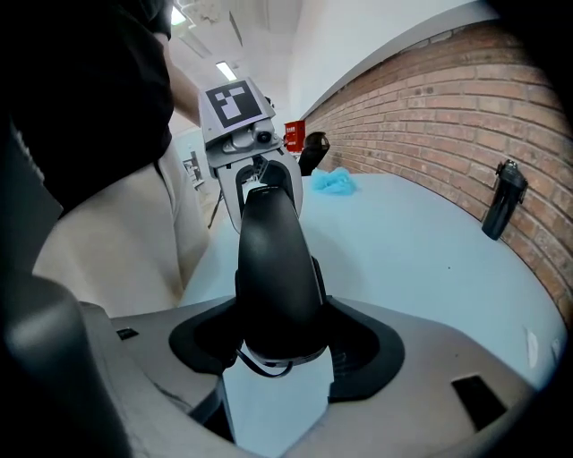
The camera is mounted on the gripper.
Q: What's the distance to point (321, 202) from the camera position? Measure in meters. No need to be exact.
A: 0.37 m
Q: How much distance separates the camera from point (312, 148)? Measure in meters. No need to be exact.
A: 1.12 m
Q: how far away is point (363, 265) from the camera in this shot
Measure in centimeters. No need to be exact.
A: 18 cm
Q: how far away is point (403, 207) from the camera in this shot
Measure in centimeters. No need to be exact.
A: 32 cm
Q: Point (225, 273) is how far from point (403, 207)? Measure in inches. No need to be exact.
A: 18 in
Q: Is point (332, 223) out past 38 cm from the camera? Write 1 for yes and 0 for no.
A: 0
